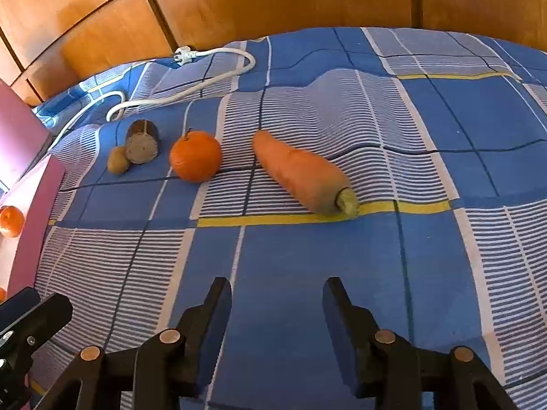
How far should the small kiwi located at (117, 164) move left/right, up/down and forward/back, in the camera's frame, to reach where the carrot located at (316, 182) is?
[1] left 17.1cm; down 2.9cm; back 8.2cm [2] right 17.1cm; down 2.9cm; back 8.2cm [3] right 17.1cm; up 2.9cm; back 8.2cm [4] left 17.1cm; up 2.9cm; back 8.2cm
2
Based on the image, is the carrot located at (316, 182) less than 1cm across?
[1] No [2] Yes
1
